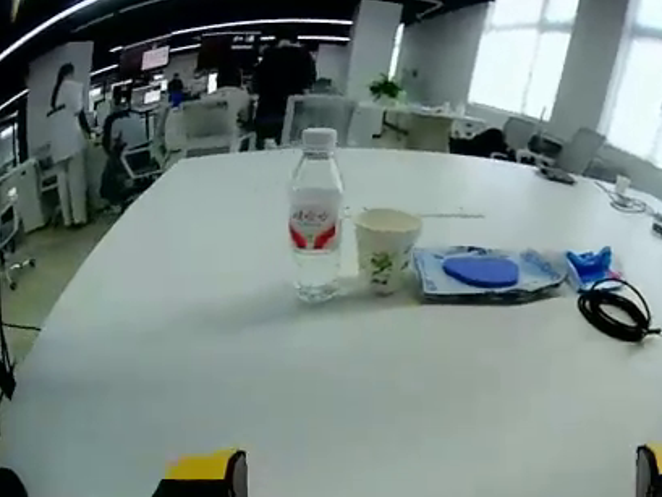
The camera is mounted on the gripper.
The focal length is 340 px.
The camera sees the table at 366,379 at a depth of 273 mm.
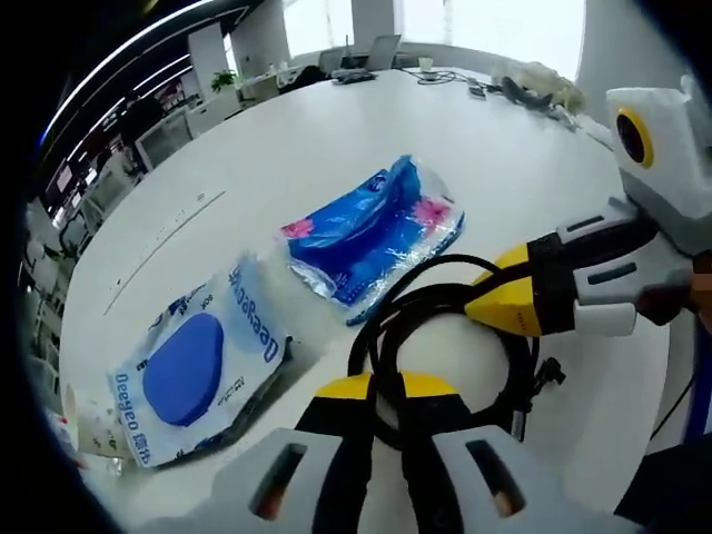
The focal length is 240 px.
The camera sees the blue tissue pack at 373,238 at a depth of 168 mm.
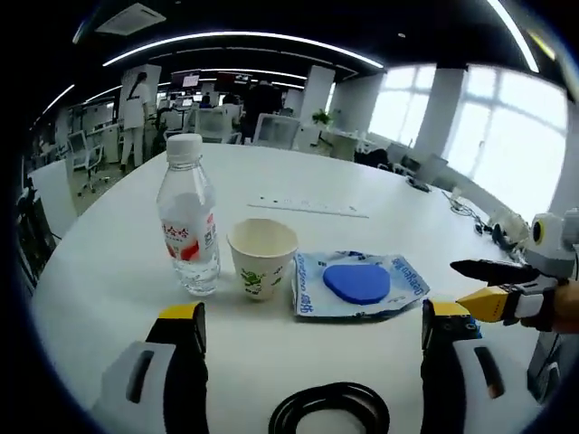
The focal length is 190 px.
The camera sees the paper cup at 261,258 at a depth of 172 mm.
